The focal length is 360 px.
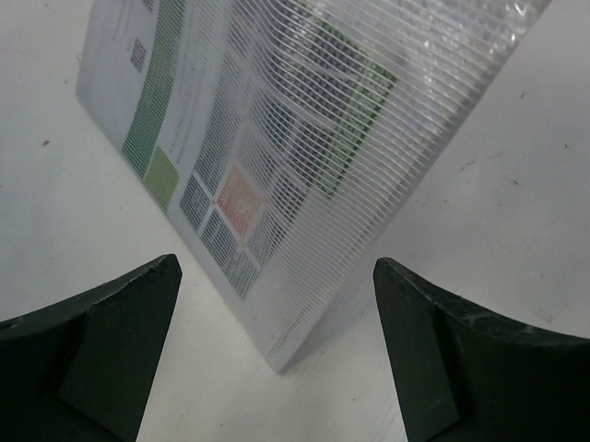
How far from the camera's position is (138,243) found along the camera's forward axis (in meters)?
0.287

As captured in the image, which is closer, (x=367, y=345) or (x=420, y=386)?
(x=420, y=386)

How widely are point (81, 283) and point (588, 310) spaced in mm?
358

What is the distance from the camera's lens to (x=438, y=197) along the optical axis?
270mm

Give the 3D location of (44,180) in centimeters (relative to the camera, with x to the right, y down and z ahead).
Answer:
(-21.9, -4.0, 32.2)

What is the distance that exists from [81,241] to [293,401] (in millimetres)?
209

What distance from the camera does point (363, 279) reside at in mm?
255

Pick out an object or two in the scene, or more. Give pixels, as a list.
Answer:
- pouch (277,138)

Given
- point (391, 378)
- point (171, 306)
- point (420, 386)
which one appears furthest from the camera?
point (391, 378)

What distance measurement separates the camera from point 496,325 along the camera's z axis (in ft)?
0.254

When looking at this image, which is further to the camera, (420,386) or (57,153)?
(57,153)

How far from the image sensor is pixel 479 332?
0.234 feet

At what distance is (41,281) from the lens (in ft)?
0.936

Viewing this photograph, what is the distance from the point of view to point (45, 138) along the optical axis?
1.114ft

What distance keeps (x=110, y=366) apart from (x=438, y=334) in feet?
0.277

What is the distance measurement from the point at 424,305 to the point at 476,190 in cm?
20.8

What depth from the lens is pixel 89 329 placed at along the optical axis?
0.280 feet

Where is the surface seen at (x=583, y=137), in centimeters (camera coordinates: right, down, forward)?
(22.6, -6.6, 27.4)
